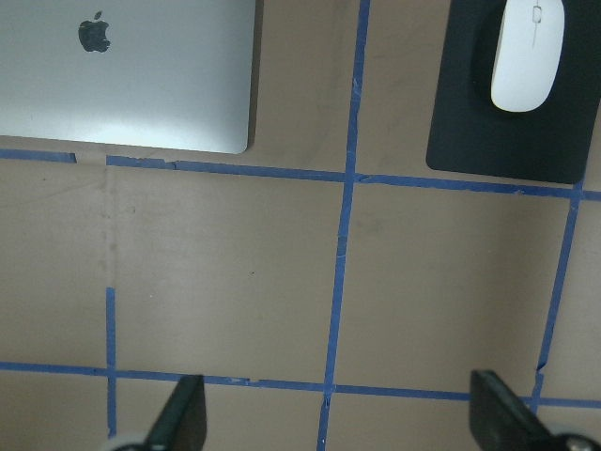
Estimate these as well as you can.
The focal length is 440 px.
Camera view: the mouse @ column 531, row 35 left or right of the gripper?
Easy: right.
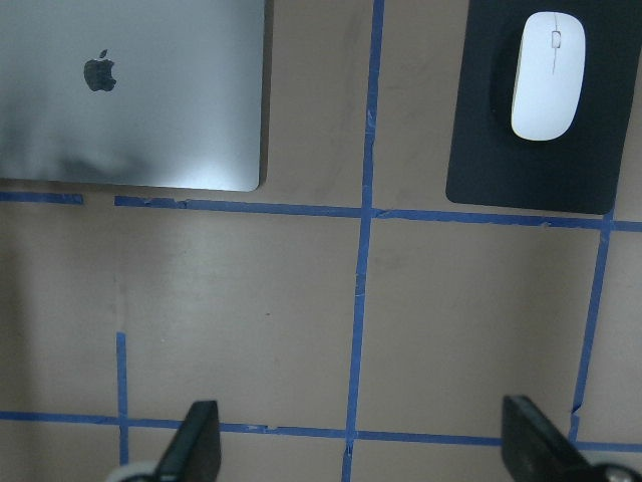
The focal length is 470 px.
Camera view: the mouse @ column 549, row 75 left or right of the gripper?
Easy: right.
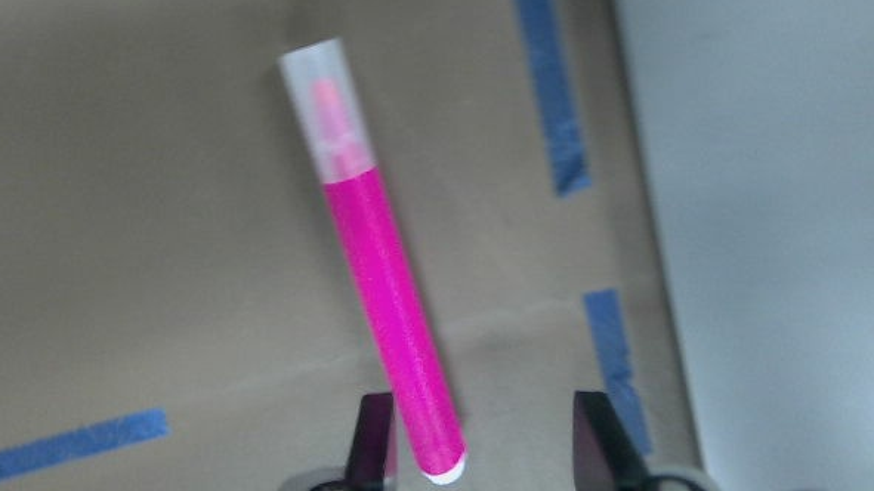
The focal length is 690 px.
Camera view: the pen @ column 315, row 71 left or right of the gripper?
Easy: left.
